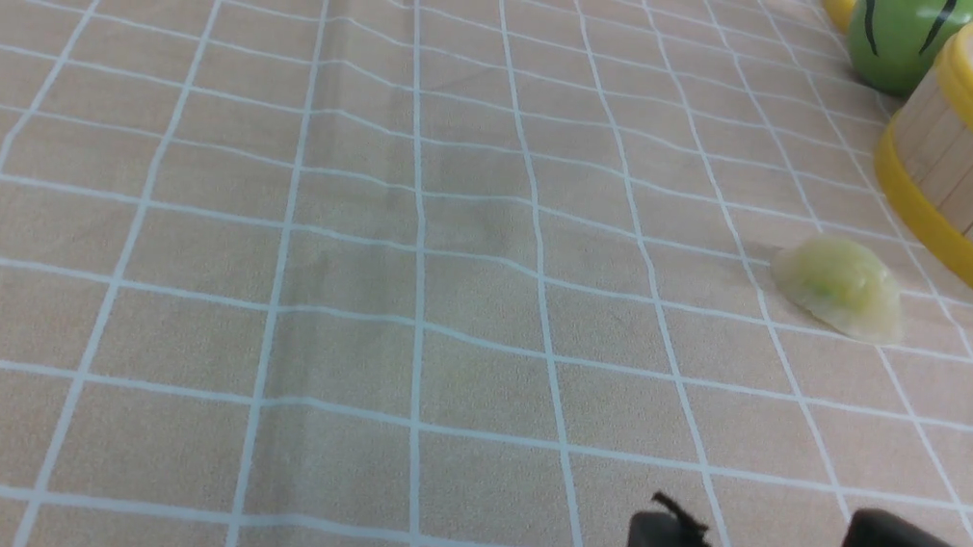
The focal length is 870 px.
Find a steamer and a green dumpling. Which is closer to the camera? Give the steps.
Steamer: at (963, 165), depth ~ 40.6 cm
Green dumpling: at (839, 287), depth ~ 35.2 cm
Depths: 35.2 < 40.6
Closer: green dumpling
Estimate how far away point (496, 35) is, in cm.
45.7
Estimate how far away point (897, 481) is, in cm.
29.8
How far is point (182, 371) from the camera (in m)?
0.252
